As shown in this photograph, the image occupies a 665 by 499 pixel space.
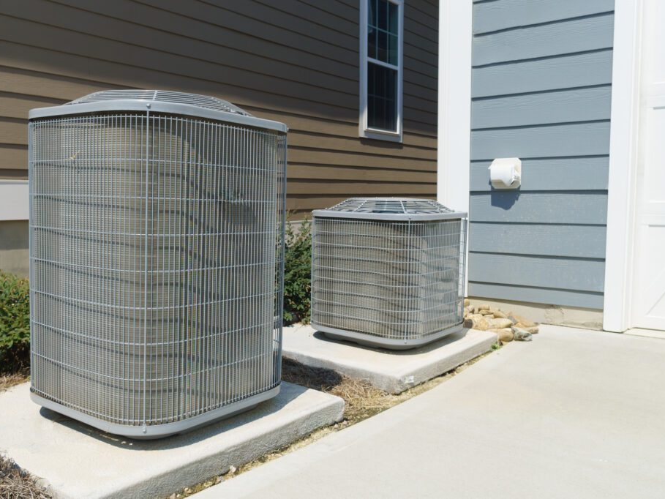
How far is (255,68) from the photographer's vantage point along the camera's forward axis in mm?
6712

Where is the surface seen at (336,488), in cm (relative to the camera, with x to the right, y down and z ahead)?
(1, 95, 241)

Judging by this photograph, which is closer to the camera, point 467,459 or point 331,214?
point 467,459

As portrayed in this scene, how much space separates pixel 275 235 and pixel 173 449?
1058 mm

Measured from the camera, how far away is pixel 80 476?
2.20 m

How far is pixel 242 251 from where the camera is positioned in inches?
107

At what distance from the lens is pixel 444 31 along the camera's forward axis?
584 cm

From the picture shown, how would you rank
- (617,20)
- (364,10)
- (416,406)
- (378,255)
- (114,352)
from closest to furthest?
(114,352) → (416,406) → (378,255) → (617,20) → (364,10)

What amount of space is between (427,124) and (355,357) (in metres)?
6.63

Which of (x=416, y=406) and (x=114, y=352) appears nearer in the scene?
(x=114, y=352)

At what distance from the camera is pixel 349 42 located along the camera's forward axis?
8.02m

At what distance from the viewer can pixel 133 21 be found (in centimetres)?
553

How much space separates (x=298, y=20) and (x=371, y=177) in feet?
7.75

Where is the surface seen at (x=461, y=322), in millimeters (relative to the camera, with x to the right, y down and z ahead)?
(955, 537, 4487)

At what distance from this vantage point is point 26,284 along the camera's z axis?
12.3ft

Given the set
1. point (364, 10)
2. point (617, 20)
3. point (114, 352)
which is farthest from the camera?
point (364, 10)

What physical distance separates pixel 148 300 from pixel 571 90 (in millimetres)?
4205

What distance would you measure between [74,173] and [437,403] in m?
2.21

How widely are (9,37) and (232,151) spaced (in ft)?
10.3

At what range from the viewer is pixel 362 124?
827 centimetres

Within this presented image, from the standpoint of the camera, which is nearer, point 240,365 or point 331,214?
point 240,365

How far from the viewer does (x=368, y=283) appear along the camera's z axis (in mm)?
4062

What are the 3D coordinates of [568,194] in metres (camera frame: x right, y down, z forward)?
(2.02, -0.47, 5.21)
